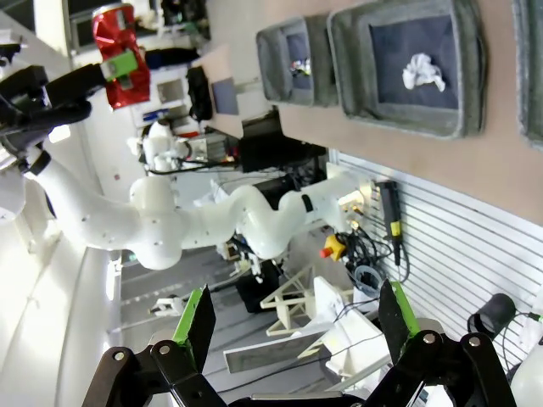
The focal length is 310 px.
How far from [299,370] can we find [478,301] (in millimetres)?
3119

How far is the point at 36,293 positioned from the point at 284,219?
7.320 feet

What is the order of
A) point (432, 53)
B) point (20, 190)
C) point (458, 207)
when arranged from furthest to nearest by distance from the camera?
1. point (458, 207)
2. point (432, 53)
3. point (20, 190)

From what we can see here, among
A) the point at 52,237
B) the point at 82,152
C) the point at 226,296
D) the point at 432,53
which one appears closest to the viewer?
the point at 432,53

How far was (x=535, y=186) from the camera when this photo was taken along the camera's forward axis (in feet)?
1.047

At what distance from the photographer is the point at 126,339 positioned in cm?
358.1

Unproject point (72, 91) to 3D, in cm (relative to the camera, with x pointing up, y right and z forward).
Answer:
(12.2, -20.0, 25.4)

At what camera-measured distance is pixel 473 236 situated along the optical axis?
0.604m

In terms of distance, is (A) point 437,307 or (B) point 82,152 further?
(B) point 82,152

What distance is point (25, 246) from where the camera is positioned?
6.378 ft

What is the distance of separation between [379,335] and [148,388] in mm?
964

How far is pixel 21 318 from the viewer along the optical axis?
155.9 centimetres

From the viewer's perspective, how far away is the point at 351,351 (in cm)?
110.3

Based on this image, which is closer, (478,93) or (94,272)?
(478,93)

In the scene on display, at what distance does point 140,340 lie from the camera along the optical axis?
3.561 metres

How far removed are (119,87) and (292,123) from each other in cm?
73.0

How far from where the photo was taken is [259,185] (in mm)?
3096

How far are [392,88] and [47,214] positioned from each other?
327.1 cm

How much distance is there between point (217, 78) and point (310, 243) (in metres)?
1.776

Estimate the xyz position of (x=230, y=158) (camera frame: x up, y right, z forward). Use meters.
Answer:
(0.352, -0.264, 2.059)

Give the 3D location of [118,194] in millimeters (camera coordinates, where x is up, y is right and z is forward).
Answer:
(342, -3064, 5798)

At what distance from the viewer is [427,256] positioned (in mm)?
773
